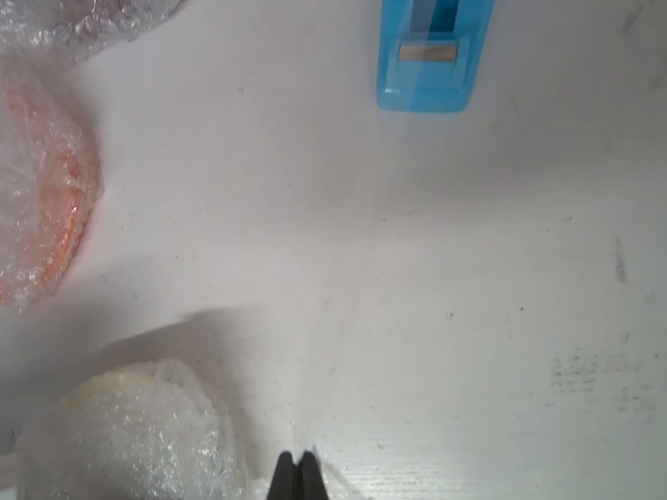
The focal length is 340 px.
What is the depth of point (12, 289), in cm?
25.0
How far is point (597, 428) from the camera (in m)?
0.177
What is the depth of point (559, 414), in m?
0.181
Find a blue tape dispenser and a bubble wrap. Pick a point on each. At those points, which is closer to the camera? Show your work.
Blue tape dispenser: pixel (436, 15), depth ≈ 16.9 cm
Bubble wrap: pixel (3, 190), depth ≈ 23.2 cm
Comparison: 16.9 < 23.2
Closer: blue tape dispenser
